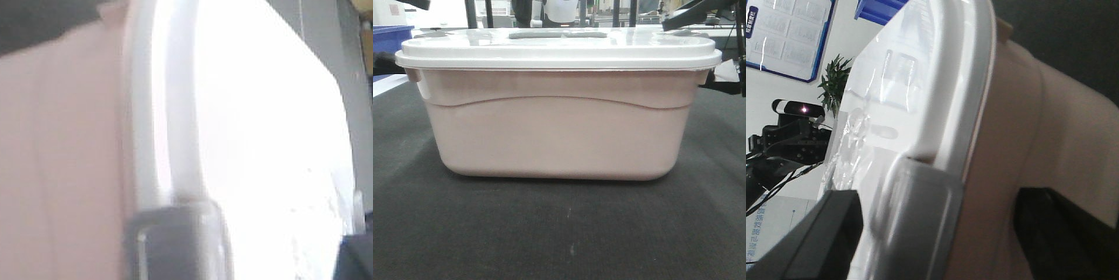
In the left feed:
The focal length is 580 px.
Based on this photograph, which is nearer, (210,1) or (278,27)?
(210,1)

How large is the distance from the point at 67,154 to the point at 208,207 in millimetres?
43

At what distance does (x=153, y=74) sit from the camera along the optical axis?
0.136 meters

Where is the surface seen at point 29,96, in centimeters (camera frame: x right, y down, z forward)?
(-4.5, -1.3, 16.3)

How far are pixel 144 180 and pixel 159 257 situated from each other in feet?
0.058

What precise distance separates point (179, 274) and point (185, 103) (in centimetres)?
4.0

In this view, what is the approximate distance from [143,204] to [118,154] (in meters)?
0.015

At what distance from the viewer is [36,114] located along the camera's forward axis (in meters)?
0.159

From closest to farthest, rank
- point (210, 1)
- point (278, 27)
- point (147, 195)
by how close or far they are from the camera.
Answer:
point (147, 195), point (210, 1), point (278, 27)

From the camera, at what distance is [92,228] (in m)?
0.142

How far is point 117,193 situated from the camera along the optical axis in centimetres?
13.9

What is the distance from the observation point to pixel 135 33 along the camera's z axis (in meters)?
0.141

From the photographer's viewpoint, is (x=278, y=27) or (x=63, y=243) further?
(x=278, y=27)

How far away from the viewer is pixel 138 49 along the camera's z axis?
0.455 feet

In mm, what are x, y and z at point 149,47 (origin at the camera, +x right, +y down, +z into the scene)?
(-9, -22, 139)

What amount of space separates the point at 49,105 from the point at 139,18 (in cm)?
3.6

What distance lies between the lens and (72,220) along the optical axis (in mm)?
147

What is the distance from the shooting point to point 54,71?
0.161 meters

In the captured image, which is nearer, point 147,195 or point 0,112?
point 147,195

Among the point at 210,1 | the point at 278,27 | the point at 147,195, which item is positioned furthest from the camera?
the point at 278,27

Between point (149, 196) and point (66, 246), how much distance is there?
31mm

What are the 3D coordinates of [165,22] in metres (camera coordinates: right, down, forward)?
(-0.005, -0.029, 0.145)

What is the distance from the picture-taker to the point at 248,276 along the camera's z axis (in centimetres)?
16.7
